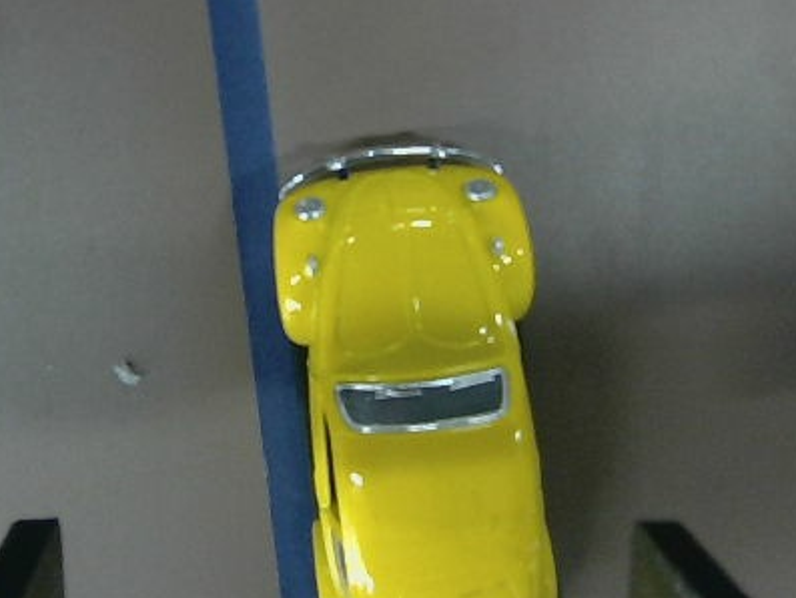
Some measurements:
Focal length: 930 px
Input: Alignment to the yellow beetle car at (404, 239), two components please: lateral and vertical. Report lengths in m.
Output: Roughly 0.012 metres right and 0.051 metres up.
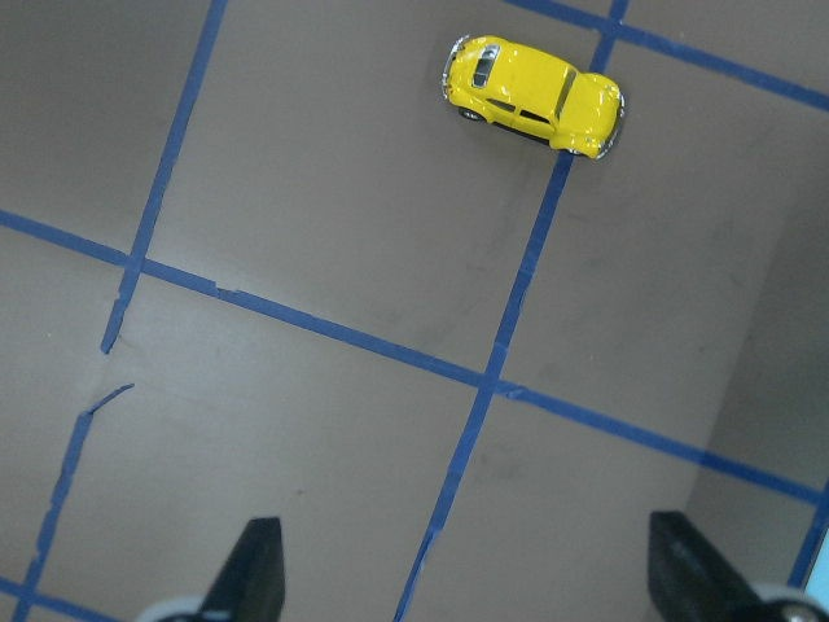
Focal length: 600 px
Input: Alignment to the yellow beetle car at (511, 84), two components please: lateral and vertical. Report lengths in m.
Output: Roughly 0.042 metres right and 0.173 metres up.
